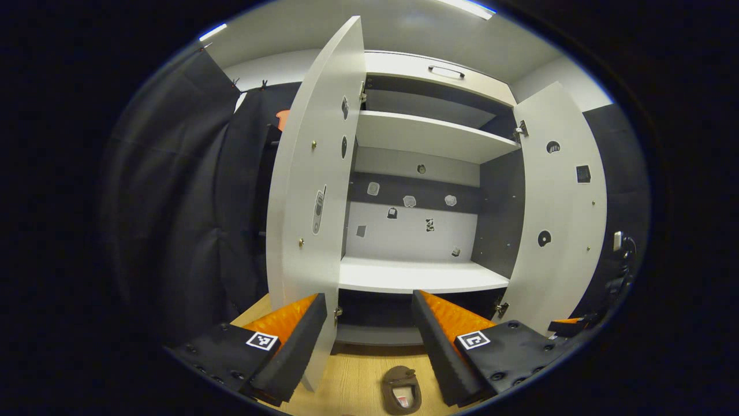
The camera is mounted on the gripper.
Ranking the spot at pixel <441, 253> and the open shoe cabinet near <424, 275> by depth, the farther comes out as the spot at pixel <441, 253>.
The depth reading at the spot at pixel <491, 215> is 57.1 centimetres.
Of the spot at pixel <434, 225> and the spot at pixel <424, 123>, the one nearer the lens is the spot at pixel <424, 123>.
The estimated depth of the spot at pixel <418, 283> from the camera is 41.3 centimetres.
